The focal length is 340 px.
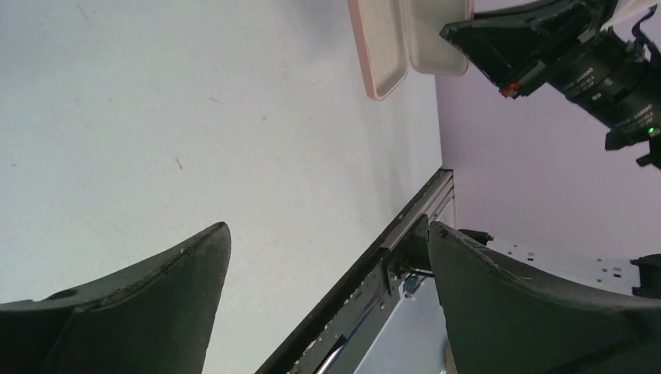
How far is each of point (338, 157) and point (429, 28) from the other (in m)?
0.19

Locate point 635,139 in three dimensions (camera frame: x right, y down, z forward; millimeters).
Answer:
(272, -44, 297)

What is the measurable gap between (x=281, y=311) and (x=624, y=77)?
0.40m

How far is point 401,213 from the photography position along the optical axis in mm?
648

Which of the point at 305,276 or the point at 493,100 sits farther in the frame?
the point at 493,100

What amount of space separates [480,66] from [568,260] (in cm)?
34.6

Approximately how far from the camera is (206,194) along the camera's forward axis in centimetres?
29.8

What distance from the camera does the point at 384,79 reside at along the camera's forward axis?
376 millimetres

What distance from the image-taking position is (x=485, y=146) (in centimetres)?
80.0

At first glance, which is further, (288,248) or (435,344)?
(435,344)

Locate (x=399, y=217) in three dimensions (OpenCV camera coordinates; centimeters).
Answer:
(12.9, 5.7, 64.5)

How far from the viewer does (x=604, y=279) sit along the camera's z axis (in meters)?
0.46

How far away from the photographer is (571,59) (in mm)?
272

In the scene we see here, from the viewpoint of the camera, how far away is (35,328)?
0.168 ft

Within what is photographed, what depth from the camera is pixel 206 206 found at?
0.979 ft

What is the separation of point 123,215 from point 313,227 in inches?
8.91

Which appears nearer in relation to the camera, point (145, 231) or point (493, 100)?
point (145, 231)

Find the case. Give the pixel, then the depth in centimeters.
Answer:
(382, 47), 35.3 centimeters
